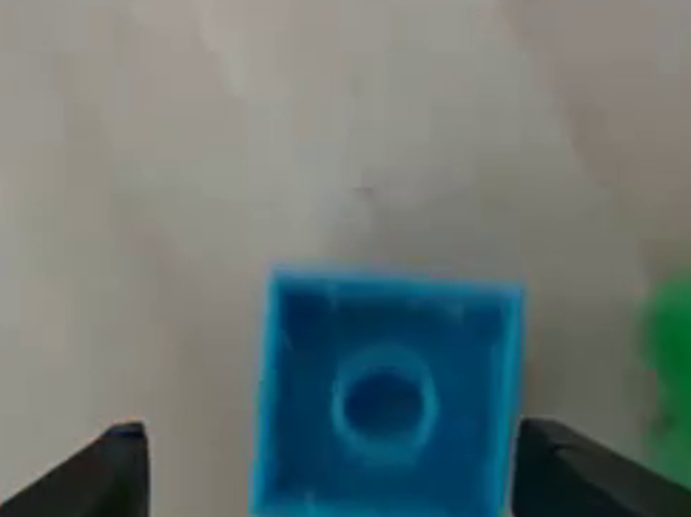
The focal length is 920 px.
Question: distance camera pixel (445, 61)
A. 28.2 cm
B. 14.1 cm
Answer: B

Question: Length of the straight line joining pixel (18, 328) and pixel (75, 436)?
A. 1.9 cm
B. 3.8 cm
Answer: A

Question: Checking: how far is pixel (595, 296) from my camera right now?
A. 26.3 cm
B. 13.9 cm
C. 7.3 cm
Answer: B

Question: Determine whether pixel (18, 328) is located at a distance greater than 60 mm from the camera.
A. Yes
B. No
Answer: A

